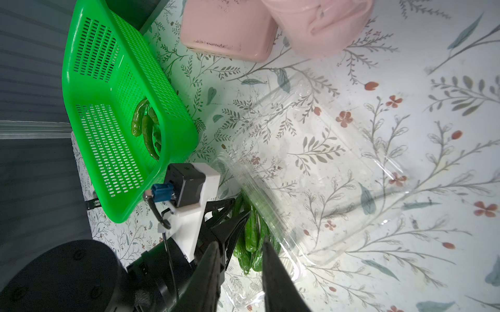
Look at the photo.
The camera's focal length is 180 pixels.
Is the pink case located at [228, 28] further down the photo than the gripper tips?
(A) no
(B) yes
(A)
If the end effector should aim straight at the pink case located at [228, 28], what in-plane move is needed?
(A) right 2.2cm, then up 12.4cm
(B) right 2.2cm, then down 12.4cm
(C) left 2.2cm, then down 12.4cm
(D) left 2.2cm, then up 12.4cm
(D)
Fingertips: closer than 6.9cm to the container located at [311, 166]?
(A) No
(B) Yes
(A)
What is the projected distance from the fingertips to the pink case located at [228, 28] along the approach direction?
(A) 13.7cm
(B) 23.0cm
(B)
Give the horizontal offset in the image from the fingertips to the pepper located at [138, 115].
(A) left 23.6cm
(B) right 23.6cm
(A)
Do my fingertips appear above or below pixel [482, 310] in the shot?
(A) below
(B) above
(B)
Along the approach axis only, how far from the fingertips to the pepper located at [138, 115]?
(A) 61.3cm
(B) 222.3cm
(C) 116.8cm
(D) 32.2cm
(D)
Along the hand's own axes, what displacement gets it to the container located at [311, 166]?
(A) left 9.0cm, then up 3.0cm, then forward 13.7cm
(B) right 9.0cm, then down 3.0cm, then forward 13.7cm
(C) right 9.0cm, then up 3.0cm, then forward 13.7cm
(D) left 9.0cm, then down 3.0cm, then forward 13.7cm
(B)
